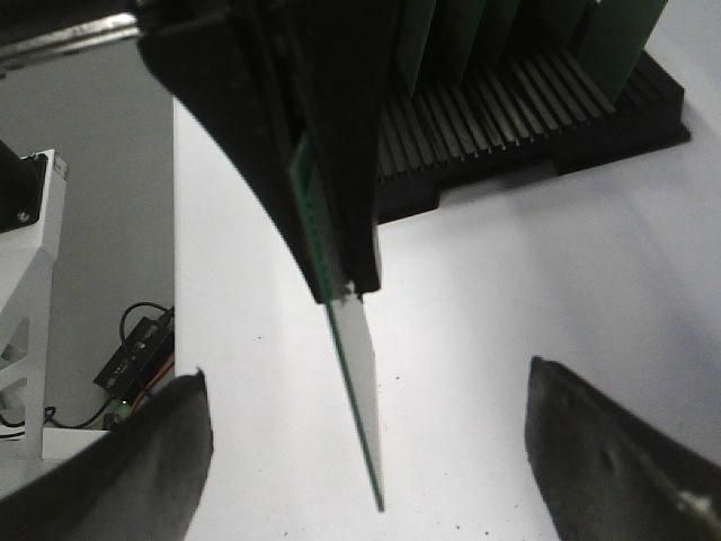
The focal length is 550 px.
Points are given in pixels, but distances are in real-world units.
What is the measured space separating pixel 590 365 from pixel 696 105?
0.215 meters

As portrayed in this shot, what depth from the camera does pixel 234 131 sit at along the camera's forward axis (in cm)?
12.0

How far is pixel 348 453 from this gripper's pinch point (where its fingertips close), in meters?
0.211

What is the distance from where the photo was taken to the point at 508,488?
28.8 centimetres

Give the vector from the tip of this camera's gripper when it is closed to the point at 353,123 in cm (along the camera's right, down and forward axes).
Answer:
(-0.4, -6.1, 0.3)

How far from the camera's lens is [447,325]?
0.342 meters

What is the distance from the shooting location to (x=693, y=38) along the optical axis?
42.6 cm

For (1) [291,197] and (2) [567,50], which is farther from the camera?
(2) [567,50]

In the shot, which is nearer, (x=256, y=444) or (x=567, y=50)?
(x=256, y=444)

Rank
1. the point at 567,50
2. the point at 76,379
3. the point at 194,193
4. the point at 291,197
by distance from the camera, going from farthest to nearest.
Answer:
the point at 76,379, the point at 194,193, the point at 567,50, the point at 291,197

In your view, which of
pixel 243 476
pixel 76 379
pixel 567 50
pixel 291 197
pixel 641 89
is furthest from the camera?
pixel 76 379

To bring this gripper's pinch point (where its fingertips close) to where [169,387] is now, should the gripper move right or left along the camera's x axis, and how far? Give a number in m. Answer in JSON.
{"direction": "left", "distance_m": 0.038}

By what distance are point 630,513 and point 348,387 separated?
63 mm

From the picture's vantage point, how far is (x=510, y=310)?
339mm

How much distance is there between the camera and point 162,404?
0.098m

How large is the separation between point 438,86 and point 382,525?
0.297 metres

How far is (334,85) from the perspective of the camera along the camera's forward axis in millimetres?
115

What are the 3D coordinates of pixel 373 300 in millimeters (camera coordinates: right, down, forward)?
(11, 28, 362)

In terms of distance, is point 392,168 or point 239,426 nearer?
point 239,426

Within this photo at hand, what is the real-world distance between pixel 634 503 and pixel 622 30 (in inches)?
13.93

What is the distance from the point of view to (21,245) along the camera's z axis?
1.485ft

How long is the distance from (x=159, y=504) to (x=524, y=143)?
0.328 metres

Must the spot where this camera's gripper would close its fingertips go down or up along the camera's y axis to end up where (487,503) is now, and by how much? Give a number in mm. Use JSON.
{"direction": "down", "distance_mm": 94}

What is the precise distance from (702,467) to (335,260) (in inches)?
3.19

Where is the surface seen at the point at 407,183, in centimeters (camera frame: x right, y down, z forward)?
(3.4, -5.0, 37.3)

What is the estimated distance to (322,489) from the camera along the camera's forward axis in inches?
12.01

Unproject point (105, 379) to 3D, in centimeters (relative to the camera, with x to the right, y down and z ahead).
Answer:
(-57.0, 27.5, 126.5)
